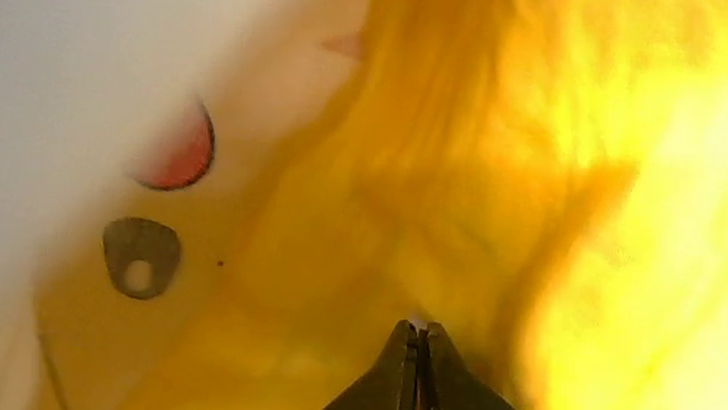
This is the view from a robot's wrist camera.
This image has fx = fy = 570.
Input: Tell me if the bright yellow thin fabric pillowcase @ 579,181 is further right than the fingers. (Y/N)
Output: Y
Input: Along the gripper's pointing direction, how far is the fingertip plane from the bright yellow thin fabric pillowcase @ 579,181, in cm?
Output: 2.1 cm
